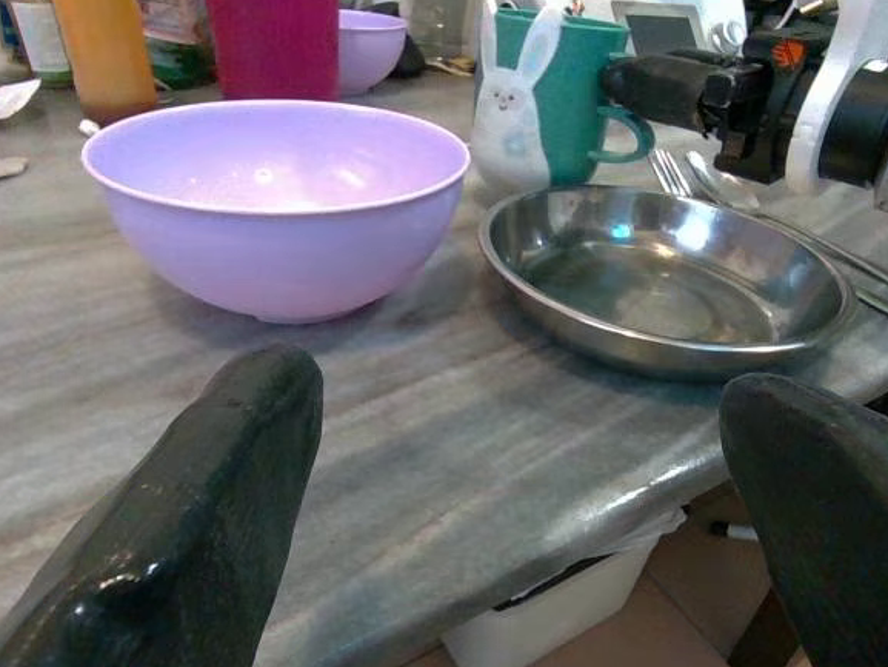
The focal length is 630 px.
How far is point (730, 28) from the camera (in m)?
0.67
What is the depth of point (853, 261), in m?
0.34
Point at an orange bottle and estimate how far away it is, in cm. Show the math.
Position in the image: (99, 17)
Edge pixels: (68, 53), (142, 29)
Apparent size = sqrt((142 - 68)**2 + (53 - 29)**2) = 78 px
True size ~ 4.9 cm
Depth = focal length * true size / apparent size = 630 * 4.9 / 78 = 39.6 cm
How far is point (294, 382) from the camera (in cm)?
8.7
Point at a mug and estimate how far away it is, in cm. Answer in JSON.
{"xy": [544, 113], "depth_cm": 31.2}
